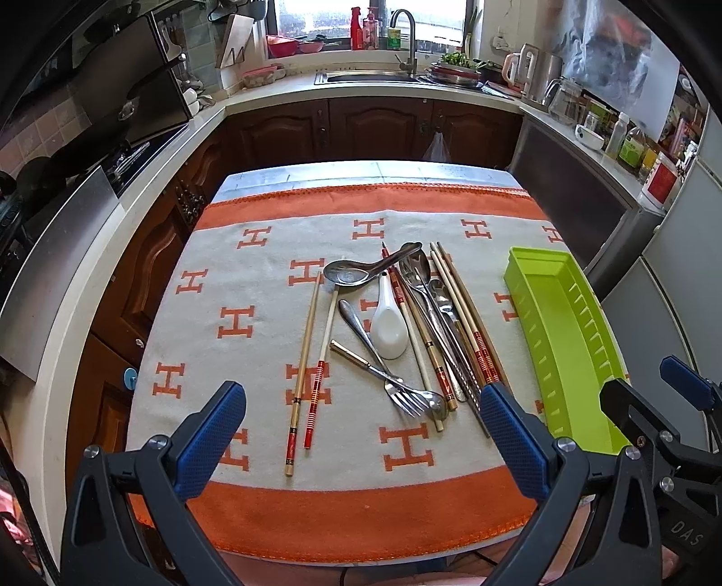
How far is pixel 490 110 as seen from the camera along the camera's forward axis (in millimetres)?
753

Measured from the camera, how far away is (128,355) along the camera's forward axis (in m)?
0.330

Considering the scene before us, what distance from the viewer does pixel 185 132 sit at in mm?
527

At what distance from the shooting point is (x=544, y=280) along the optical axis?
0.343 m

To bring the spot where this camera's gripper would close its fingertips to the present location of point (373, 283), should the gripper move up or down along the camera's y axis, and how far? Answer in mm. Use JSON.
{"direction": "up", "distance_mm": 63}

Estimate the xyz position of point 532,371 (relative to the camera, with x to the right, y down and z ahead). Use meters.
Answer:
(0.198, 0.074, 0.268)

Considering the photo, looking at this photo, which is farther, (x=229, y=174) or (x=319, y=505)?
(x=229, y=174)

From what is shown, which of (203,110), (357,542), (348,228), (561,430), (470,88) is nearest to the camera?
(357,542)

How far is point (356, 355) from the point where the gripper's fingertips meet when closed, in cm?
15.3

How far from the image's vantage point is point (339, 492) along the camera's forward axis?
8.14 inches

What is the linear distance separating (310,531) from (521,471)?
0.208 metres

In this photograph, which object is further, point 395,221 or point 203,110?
point 203,110

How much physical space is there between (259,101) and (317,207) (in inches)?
24.13

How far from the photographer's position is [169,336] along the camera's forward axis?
0.296 m

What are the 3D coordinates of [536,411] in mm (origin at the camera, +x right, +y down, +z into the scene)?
(192, 114, 241)

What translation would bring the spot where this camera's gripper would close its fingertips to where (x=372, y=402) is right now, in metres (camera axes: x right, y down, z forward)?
(0.012, 0.058, 0.126)

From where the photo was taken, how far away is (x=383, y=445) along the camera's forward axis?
23.2 centimetres

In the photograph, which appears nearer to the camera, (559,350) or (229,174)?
(559,350)

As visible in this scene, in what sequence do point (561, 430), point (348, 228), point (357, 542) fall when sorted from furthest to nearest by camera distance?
1. point (348, 228)
2. point (561, 430)
3. point (357, 542)

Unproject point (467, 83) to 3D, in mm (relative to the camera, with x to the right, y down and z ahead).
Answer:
(442, -917, 800)

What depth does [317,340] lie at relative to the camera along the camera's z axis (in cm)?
29.7

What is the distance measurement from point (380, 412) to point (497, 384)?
168 millimetres

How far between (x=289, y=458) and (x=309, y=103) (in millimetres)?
945

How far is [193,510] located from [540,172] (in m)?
1.196

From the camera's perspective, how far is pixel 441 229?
0.401 meters

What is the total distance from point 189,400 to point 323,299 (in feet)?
0.649

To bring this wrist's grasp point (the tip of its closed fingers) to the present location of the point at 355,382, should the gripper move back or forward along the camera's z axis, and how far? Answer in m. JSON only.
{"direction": "forward", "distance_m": 0.138}
